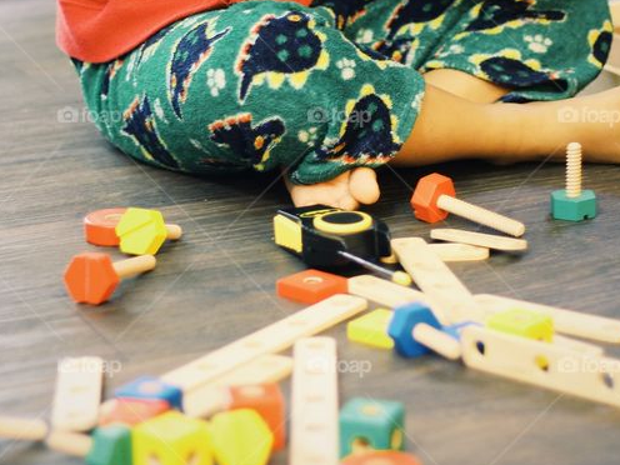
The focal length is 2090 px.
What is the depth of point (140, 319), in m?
1.27
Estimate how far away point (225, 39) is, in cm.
140.9
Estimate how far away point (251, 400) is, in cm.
112.1
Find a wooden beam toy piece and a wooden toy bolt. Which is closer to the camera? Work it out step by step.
Wooden beam toy piece: at (499, 304), depth ≈ 124.9 cm
Wooden toy bolt: at (448, 204), depth ≈ 140.0 cm
Comparison: 124.9 < 140.0
Closer to the camera: wooden beam toy piece
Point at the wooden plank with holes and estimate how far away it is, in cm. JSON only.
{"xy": [584, 374], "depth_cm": 116.0}
